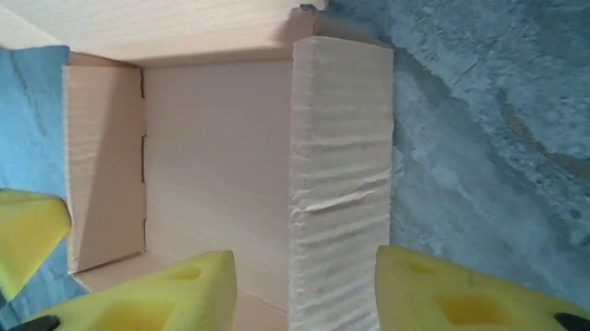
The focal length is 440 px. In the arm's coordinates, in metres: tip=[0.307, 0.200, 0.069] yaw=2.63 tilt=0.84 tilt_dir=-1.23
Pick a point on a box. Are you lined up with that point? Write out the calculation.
Box: pixel (229, 119)
Spot straight below the gripper: (418, 225)
Error right in the image ≈ -0.086 m
Error up in the image ≈ 0.037 m
Image right, in the arm's axes = (cos(yaw), sin(yaw)) = (cos(2.63), sin(2.63)) = (-0.872, 0.490)
Image up, in the arm's axes = (-sin(yaw), cos(yaw)) = (-0.490, -0.872)
Move = error right × image right + error up × image up = -0.086 × (-0.872, 0.490) + 0.037 × (-0.490, -0.872) = (0.057, -0.074) m
Target = tip + move = (0.307, 0.200) + (0.057, -0.074) = (0.364, 0.126) m
Length of the move = √(0.057² + (-0.074)²) = 0.093 m
Lined up (within 0.02 m)? 0.093 ≥ 0.02, so no
